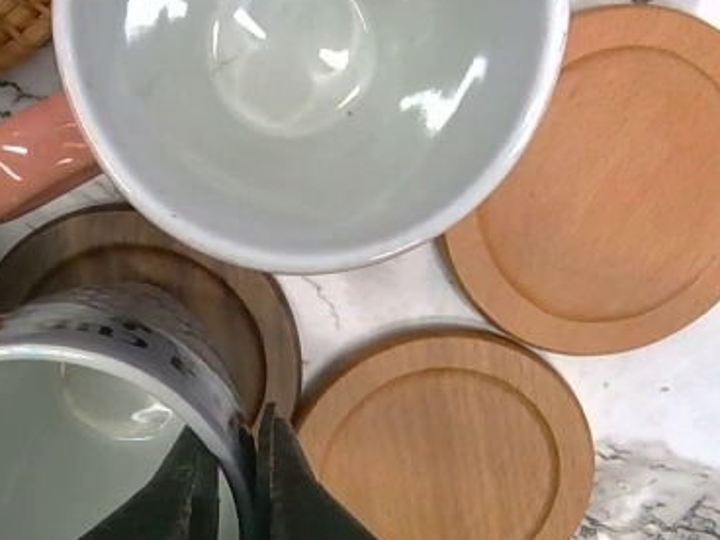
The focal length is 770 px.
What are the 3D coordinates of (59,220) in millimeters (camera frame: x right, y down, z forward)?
(-77, -13, 192)

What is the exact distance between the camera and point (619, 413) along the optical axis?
0.23 meters

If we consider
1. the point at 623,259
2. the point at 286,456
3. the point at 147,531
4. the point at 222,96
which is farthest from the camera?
the point at 623,259

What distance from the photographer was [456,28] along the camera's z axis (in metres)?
0.13

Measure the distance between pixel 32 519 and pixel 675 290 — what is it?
0.17 meters

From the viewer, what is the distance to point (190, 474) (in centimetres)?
10.8

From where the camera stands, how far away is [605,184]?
0.21m

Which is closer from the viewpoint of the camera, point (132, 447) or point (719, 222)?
point (132, 447)

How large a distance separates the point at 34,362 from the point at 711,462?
196mm

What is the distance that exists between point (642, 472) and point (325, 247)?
0.16m

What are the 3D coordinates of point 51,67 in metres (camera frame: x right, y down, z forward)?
(-0.077, -0.051, 0.188)

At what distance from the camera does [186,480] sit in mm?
106

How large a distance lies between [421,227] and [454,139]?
16mm

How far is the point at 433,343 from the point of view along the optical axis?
21.1cm

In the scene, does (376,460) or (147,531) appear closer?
(147,531)

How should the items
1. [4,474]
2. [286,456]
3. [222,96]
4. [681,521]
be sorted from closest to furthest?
[286,456] → [4,474] → [222,96] → [681,521]

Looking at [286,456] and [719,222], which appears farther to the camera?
[719,222]

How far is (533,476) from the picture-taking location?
0.735ft

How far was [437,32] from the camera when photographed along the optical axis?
13.1cm

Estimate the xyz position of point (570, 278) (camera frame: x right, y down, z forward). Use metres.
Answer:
(0.055, 0.003, 0.212)

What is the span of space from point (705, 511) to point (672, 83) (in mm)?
129

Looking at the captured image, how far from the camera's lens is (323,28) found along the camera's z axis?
0.631 ft

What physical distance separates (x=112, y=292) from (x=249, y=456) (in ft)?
0.19
